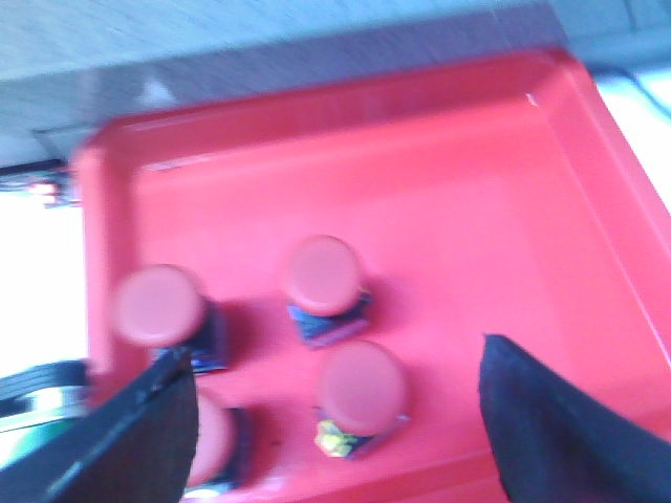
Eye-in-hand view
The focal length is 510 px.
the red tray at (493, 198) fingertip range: 25 cm
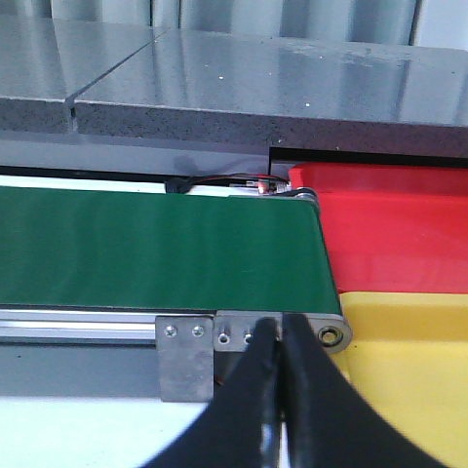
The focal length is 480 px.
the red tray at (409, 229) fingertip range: 44 cm
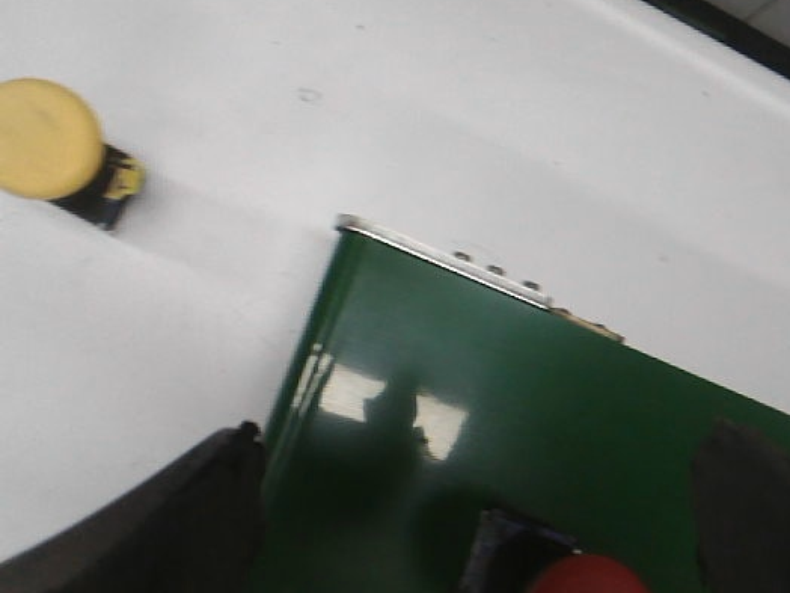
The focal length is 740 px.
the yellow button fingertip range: 19 cm
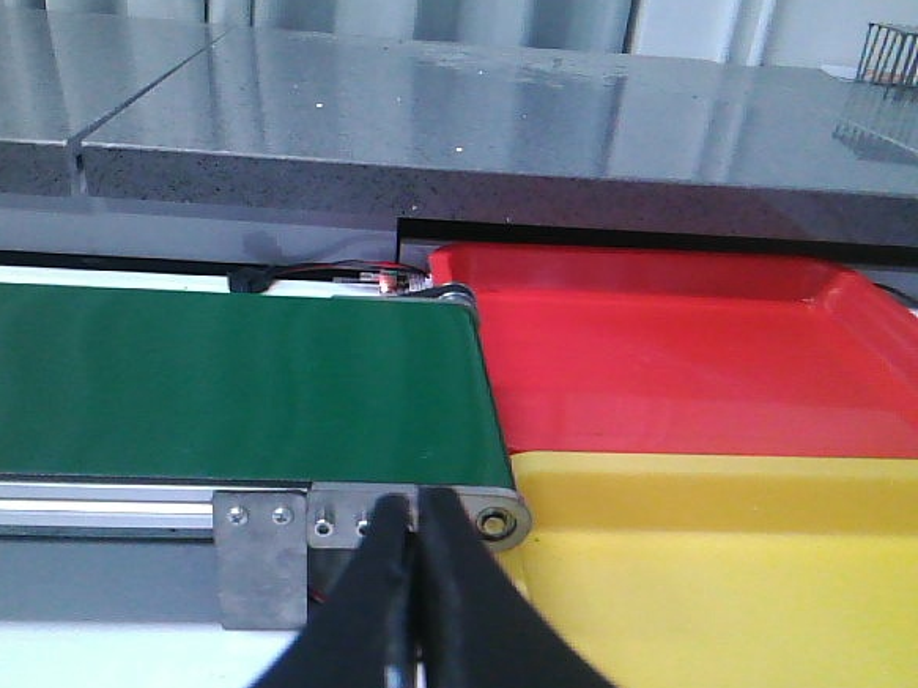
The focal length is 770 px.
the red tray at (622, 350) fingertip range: 44 cm
